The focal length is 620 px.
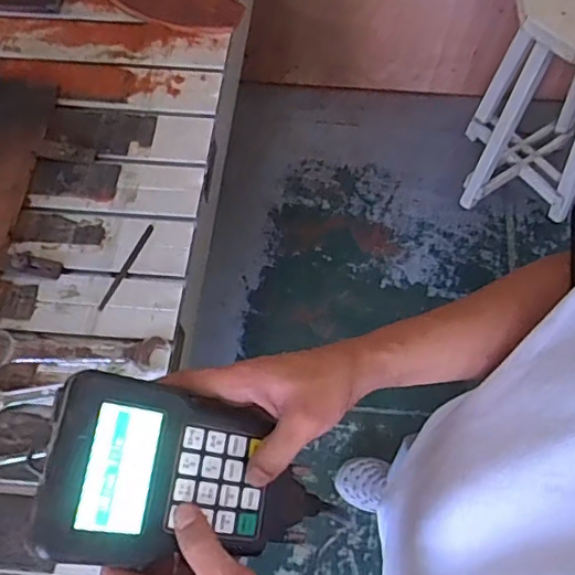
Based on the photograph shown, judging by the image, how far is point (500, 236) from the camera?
176.5 centimetres

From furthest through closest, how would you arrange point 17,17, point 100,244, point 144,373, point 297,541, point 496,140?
point 496,140 > point 297,541 > point 17,17 > point 100,244 > point 144,373

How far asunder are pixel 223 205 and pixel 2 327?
3.248 feet

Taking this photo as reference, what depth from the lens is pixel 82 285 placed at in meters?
0.894

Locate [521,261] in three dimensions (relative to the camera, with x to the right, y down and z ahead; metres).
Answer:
(0.667, -0.075, 1.730)

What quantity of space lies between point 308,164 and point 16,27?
0.942 metres

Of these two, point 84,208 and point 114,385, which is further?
point 84,208

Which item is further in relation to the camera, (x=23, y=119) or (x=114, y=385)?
(x=23, y=119)

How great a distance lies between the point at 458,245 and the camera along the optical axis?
68.39 inches

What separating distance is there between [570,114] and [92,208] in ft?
4.831

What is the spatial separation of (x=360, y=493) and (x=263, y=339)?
46.4 cm

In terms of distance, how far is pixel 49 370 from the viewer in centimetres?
83.2

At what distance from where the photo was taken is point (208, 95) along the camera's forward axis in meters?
1.038

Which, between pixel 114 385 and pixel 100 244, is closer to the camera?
pixel 114 385

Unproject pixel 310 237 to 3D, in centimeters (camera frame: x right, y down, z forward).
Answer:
(6.8, -14.4, 178.1)

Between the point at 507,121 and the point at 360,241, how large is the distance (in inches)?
20.86

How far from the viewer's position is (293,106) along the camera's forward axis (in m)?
1.962

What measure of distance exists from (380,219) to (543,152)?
0.507m

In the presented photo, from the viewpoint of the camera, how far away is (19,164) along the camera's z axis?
0.973 m

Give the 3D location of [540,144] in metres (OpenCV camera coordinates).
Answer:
(0.738, -0.419, 1.774)

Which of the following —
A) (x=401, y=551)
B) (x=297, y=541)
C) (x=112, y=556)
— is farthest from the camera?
(x=297, y=541)

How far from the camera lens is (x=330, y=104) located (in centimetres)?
196.6

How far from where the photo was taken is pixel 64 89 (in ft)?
3.409
